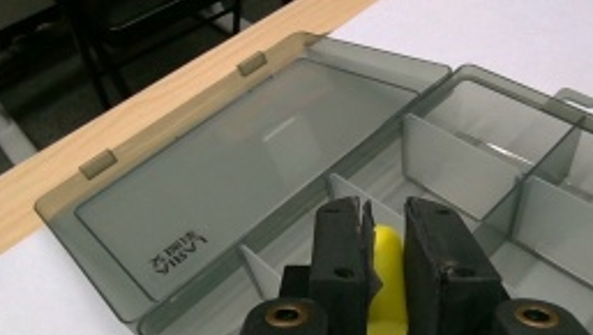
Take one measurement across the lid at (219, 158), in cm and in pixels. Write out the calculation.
True size ≈ 20.1 cm
Opposite edges: (82, 265), (364, 48)
Size in the image = √((364 − 82)² + (265 − 48)²) = 356 px
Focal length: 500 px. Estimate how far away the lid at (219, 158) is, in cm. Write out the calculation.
Depth = focal length × true size / size in the image = 500 × 20.1 / 356 = 28.2 cm
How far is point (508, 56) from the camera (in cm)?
31.6
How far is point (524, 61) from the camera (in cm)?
31.2
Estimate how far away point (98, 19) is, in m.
0.928
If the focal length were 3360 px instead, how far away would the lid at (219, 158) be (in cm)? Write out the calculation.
Depth = focal length × true size / size in the image = 3360 × 20.1 / 356 = 189.7 cm
